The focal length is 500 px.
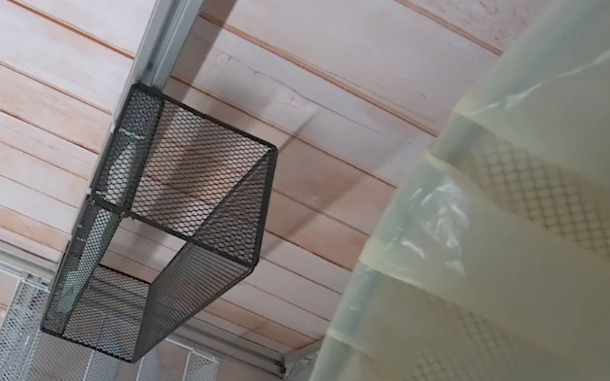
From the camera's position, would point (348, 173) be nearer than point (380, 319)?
No

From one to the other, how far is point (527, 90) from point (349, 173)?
13.69 inches

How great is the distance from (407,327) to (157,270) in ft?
1.73

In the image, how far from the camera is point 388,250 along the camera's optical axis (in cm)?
19.3

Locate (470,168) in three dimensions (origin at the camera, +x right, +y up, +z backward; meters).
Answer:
(0.047, 0.005, -0.188)

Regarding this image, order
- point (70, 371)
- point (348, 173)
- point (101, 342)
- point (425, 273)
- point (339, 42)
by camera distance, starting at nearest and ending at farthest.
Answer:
point (425, 273) → point (339, 42) → point (348, 173) → point (101, 342) → point (70, 371)

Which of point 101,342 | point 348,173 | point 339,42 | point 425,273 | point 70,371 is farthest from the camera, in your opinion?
point 70,371

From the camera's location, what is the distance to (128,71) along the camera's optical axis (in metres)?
0.45

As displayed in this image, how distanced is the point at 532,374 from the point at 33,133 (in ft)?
1.63

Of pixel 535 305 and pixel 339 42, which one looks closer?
pixel 535 305

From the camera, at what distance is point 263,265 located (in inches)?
25.76

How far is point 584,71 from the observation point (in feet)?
0.58

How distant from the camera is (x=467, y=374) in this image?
0.19 m

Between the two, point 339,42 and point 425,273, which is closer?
point 425,273

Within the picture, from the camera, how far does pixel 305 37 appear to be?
1.386 ft

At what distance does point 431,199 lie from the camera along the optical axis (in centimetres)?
19.0

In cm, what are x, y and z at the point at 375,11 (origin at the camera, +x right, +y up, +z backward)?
(4.1, 11.7, -40.9)

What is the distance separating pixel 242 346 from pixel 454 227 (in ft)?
2.19

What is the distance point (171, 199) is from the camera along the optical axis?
543 mm

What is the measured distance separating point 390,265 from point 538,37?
7.3cm

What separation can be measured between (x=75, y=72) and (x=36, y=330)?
33.7 cm

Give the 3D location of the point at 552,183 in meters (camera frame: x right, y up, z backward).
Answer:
(0.067, 0.000, -0.184)

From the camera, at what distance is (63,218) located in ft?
2.04
